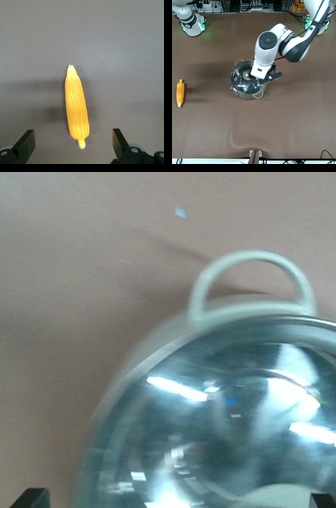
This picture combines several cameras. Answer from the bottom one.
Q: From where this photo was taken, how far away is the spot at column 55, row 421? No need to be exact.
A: 40 cm.
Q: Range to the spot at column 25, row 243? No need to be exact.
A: 38 cm.
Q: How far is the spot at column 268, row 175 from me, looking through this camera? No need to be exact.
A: 36 cm.
